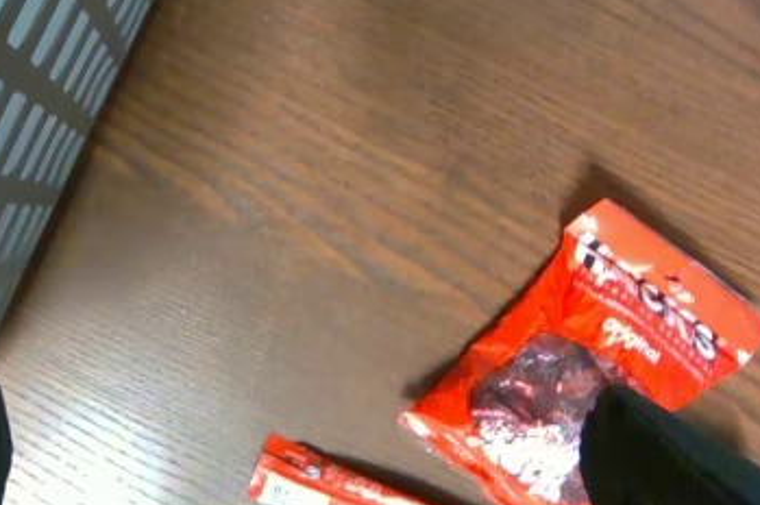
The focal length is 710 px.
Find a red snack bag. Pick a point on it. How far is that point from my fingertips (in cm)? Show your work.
Where the fingertips would meet: at (283, 422), depth ≈ 9.5 cm
Red snack bag: at (626, 316), depth ≈ 34.8 cm
Ahead = object depth - fingertip depth = 34.8 - 9.5 = 25.3 cm
Right of the fingertips ≈ 16.6 cm
Down from the fingertips ≈ 3.8 cm
Distance = √(ahead² + right² + down²) = √(25.3² + 16.6² + 3.8²) = 30.5 cm
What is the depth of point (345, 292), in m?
0.378
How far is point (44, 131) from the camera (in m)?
0.265
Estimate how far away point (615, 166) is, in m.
0.388
